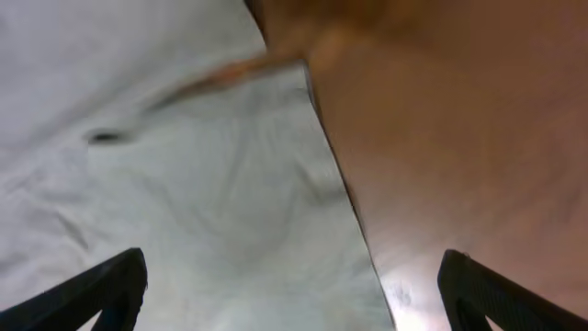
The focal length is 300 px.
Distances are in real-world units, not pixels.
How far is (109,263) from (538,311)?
0.334 feet

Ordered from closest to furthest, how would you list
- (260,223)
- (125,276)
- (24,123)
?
1. (125,276)
2. (260,223)
3. (24,123)

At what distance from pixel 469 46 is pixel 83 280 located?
238mm

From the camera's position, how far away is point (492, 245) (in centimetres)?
21.7

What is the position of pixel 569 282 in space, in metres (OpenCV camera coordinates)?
(0.198, 0.084, 0.211)

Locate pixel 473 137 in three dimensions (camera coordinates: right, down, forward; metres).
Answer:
(0.128, -0.019, 0.208)

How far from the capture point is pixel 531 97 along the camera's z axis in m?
0.20

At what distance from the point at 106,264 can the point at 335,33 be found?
0.20m

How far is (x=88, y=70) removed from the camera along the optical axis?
25.8 centimetres

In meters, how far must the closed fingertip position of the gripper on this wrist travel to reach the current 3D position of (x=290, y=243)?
0.16

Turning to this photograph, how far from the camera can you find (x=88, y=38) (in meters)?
0.25

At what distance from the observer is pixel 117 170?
0.882ft

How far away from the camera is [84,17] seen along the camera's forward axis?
0.25m

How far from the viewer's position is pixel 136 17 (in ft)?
0.79

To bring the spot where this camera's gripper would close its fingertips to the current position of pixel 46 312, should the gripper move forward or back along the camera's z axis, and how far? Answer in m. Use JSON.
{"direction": "back", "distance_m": 0.037}

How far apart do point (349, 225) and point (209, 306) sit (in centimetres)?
14.7

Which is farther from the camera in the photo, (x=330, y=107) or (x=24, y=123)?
(x=24, y=123)

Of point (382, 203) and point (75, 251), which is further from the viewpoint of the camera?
point (75, 251)

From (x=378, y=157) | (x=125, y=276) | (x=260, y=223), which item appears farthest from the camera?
(x=260, y=223)

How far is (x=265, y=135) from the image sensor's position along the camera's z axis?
23.7cm

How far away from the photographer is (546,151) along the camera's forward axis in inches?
7.90

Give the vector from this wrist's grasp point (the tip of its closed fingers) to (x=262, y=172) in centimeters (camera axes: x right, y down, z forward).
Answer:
(-2.3, -2.8, 14.8)

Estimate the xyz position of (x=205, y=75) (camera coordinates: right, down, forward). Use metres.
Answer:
(-0.069, -0.071, 0.238)

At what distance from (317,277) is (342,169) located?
0.307ft

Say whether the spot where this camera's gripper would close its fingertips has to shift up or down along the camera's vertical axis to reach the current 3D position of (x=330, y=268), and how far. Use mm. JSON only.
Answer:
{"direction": "down", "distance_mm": 50}

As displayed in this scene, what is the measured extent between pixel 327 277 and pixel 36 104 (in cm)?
30.7

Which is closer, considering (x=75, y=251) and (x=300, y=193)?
(x=300, y=193)
